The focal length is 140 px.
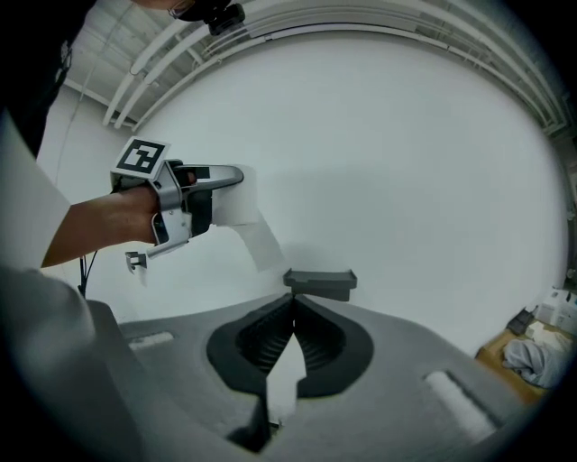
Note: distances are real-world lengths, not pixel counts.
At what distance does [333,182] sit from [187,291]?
72.7 cm

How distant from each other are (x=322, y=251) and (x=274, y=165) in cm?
30.2

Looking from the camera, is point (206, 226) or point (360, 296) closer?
point (206, 226)

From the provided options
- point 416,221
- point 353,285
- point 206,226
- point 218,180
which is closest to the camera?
point 218,180

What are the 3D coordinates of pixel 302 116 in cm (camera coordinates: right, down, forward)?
(4.3, -39.2, 39.9)

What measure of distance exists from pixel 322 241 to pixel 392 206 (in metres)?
0.221

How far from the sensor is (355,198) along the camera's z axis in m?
0.348

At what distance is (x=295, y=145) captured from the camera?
0.399m

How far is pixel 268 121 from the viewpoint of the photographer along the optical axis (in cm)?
43.1

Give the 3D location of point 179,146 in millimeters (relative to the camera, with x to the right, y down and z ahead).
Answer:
(-620, -460, 571)

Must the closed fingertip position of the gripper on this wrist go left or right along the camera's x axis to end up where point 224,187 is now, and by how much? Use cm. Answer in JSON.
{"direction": "left", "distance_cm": 9.5}

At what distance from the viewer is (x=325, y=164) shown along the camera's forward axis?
0.373 metres

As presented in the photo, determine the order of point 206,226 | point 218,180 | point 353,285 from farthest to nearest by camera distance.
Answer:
point 353,285 > point 206,226 > point 218,180

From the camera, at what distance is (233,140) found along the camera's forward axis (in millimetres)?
465

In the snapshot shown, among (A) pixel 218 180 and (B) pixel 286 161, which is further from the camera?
(B) pixel 286 161

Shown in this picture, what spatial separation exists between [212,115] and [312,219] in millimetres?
731

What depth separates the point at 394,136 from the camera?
1.053ft

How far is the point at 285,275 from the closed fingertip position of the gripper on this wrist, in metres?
0.229

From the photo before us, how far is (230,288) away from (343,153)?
22.50 inches

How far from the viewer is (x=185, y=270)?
19.64 inches

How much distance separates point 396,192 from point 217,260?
613 millimetres

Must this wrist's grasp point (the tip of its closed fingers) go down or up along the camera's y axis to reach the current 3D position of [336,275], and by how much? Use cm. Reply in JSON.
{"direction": "down", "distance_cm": 6.2}

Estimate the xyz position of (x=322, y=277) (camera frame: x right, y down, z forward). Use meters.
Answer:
(0.075, 0.115, 0.304)

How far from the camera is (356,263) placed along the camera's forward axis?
33.9 cm

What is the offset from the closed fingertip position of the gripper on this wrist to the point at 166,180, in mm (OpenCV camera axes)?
(-131, -106, 9)

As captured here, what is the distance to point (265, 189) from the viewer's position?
0.416 meters

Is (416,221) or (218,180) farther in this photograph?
(416,221)
